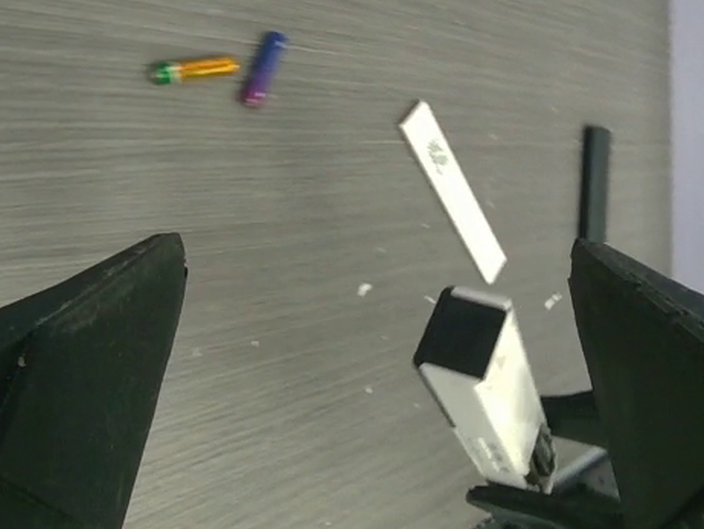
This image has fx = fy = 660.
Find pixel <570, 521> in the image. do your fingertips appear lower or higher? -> higher
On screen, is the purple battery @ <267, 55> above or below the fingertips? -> above
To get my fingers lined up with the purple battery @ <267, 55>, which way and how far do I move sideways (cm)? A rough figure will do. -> 6 centimeters to the left
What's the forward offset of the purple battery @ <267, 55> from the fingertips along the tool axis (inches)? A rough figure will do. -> ~7 inches
